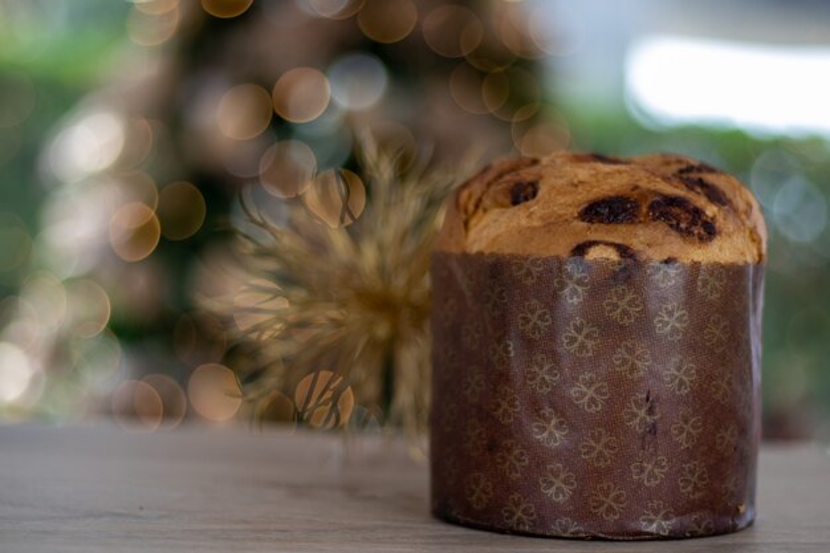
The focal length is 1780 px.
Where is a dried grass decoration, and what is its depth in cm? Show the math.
Location: (346, 295)
Endpoints: (312, 425), (381, 149)
Size in pixels = √((381 − 312)² + (425 − 149)²) = 284 px
Physical size ≈ 17.4 cm
Distance = focal length × physical size ÷ size in pixels = 1780 × 17.4 ÷ 284 = 109.1 cm
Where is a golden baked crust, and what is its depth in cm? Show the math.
Location: (607, 211)
Endpoints: (448, 206), (761, 216)
Size in pixels = √((761 − 448)² + (216 − 206)²) = 313 px
Physical size ≈ 15.4 cm
Distance = focal length × physical size ÷ size in pixels = 1780 × 15.4 ÷ 313 = 87.6 cm
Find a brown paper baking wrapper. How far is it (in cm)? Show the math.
Location: (595, 395)
Endpoints: (434, 385), (757, 406)
Size in pixels = √((757 − 434)² + (406 − 385)²) = 324 px
Physical size ≈ 15.9 cm
Distance = focal length × physical size ÷ size in pixels = 1780 × 15.9 ÷ 324 = 87.4 cm
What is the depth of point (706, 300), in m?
0.874
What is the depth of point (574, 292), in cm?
86.0
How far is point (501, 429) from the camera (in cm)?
87.8
